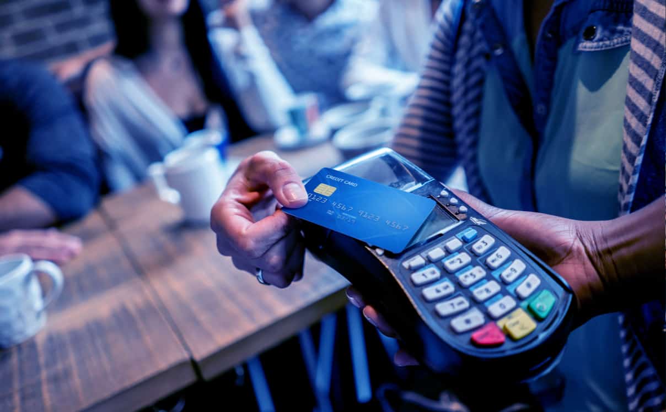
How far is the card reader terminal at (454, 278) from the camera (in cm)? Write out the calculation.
Endpoints: (336, 168), (563, 346)
Real span ≈ 20.5 cm
Span in pixels = √((563 - 336)² + (346 - 168)²) = 288 px
Focal length ≈ 430 px
Depth = focal length · real span / span in pixels = 430 · 20.5 / 288 = 30.6 cm
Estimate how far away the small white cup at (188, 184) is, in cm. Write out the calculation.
Endpoints: (150, 177), (227, 177)
Real span ≈ 12.9 cm
Span in pixels = 227 - 150 = 77 px
Depth = focal length · real span / span in pixels = 430 · 12.9 / 77 = 72.0 cm
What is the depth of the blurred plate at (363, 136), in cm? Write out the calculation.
Endpoints: (334, 147), (395, 124)
Real span ≈ 11.4 cm
Span in pixels = √((395 - 334)² + (147 - 124)²) = 65 px
Depth = focal length · real span / span in pixels = 430 · 11.4 / 65 = 75.4 cm
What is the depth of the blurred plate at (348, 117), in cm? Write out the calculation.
Endpoints: (325, 124), (370, 101)
Real span ≈ 10.7 cm
Span in pixels = √((370 - 325)² + (124 - 101)²) = 51 px
Depth = focal length · real span / span in pixels = 430 · 10.7 / 51 = 90.2 cm
